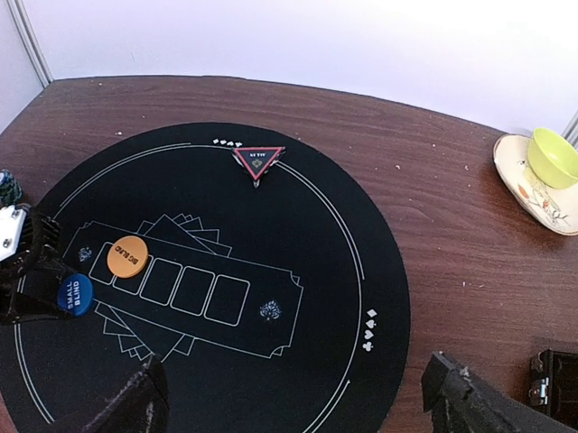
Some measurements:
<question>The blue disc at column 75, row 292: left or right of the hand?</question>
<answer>Left</answer>
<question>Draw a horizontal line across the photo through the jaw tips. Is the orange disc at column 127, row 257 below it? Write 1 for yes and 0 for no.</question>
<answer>0</answer>
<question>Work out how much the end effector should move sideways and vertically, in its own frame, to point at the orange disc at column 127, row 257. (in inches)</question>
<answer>Left 7.0 in; down 2.8 in</answer>
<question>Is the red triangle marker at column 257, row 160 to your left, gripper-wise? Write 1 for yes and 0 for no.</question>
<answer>1</answer>
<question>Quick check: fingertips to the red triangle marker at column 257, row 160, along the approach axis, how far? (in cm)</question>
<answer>Approximately 29.7 cm</answer>
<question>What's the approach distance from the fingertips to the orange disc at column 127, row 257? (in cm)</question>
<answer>Approximately 18.3 cm</answer>
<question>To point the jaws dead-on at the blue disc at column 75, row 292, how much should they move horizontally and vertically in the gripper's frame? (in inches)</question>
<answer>Left 9.1 in; down 3.7 in</answer>
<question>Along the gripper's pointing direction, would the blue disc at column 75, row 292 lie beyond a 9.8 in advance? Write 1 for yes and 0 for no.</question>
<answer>0</answer>
